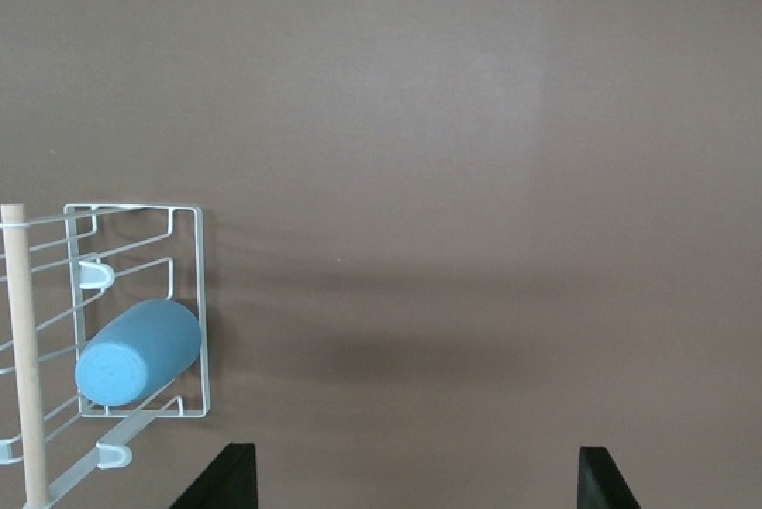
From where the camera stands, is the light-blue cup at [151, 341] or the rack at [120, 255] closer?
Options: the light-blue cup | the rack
the light-blue cup

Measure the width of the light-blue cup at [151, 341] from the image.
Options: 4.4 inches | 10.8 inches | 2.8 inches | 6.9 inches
2.8 inches

